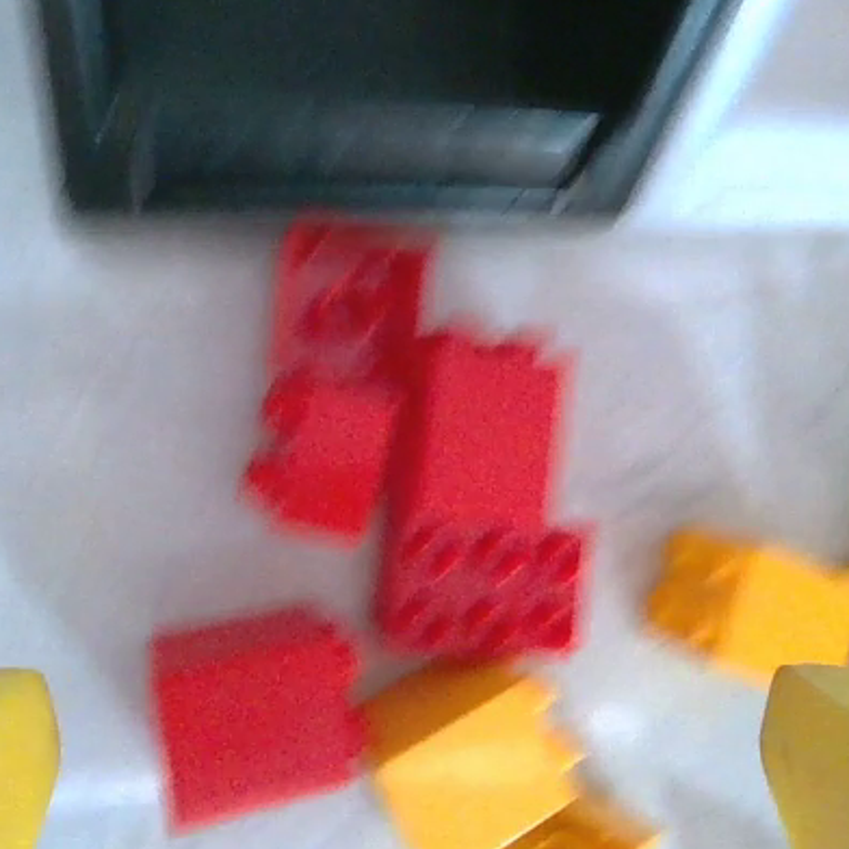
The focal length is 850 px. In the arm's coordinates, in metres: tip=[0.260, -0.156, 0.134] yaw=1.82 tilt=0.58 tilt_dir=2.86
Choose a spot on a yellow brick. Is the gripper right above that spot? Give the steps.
Yellow brick: pixel (473, 767)
Going straight down, the gripper lands at: (254, 557)
Gap right in the picture ≈ 0.043 m
Gap up in the picture ≈ -0.044 m
Picture right, in the arm's axes = (cos(yaw), sin(yaw)) = (cos(1.82), sin(1.82)) = (-0.247, 0.969)
Picture up, in the arm's axes = (-sin(yaw), cos(yaw)) = (-0.969, -0.247)
Move = gap right * picture right + gap up * picture up = 0.043 * (-0.247, 0.969) + (-0.044) * (-0.969, -0.247) = (0.032, 0.053) m
Target = tip + move = (0.260, -0.156) + (0.032, 0.053) = (0.292, -0.103) m
Distance to move = sqrt(0.032^2 + 0.053^2) = 0.062 m
Lined up (within 0.02 m)? 0.062 >= 0.02, so no
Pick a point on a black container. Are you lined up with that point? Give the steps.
Black container: pixel (256, 57)
Going straight down, the gripper lands at: (254, 557)
Gap right in the picture ≈ 0.000 m
Gap up in the picture ≈ 0.118 m
Picture right, in the arm's axes = (cos(yaw), sin(yaw)) = (cos(1.82), sin(1.82)) = (-0.247, 0.969)
Picture up, in the arm's axes = (-sin(yaw), cos(yaw)) = (-0.969, -0.247)
Move = gap right * picture right + gap up * picture up = 0.000 * (-0.247, 0.969) + 0.118 * (-0.969, -0.247) = (-0.114, -0.029) m
Target = tip + move = (0.260, -0.156) + (-0.114, -0.029) = (0.146, -0.185) m
Distance to move = sqrt((-0.114)^2 + (-0.029)^2) = 0.118 m
Lined up (within 0.02 m)? 0.118 >= 0.02, so no
